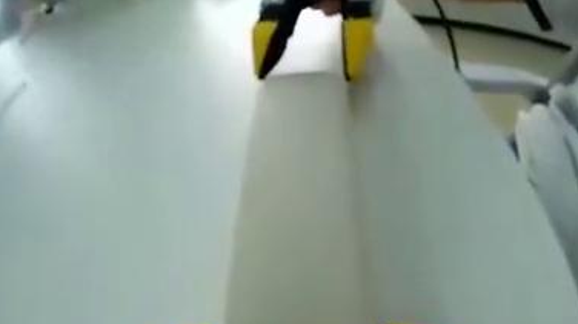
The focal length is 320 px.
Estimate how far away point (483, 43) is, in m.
1.886
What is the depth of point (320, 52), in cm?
29.2
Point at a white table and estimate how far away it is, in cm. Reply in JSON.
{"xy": [77, 208], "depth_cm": 18.3}
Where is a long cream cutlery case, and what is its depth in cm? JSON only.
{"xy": [302, 224], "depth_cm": 12.9}
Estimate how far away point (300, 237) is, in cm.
12.5
